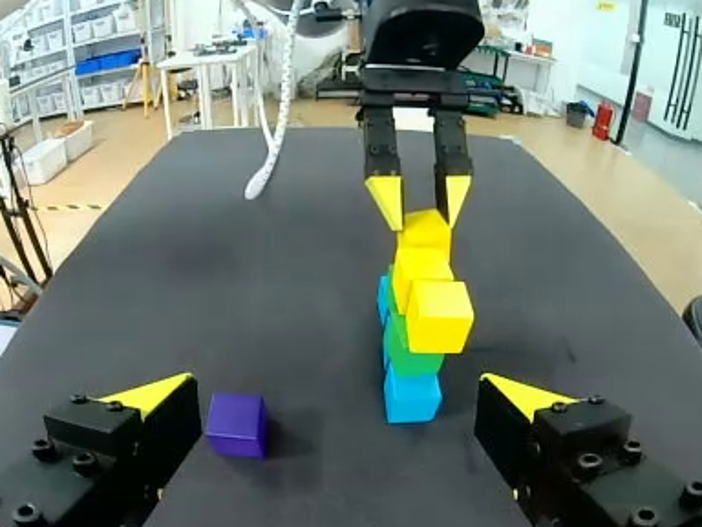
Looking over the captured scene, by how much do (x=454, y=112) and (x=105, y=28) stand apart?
15.741ft

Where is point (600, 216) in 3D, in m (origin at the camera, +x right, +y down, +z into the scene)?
(1.608, -0.282, 2.108)

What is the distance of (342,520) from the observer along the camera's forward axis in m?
0.181

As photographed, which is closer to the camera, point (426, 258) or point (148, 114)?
point (426, 258)

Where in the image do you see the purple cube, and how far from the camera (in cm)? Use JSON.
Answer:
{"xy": [234, 423], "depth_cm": 19.8}

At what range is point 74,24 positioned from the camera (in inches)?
118.51

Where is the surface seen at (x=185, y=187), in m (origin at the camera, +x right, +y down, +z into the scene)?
(-0.226, -0.102, 0.487)

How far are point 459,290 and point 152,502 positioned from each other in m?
0.180

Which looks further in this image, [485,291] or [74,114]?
[74,114]

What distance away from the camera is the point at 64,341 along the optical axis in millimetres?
260

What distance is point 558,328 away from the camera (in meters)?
0.308

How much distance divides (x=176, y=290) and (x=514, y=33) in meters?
4.834

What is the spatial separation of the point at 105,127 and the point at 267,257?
3909 mm

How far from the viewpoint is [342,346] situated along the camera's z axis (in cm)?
28.8

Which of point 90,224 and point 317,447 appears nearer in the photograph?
point 317,447

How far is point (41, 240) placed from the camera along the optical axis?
163.5 centimetres

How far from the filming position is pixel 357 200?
0.471m

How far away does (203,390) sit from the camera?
246 millimetres
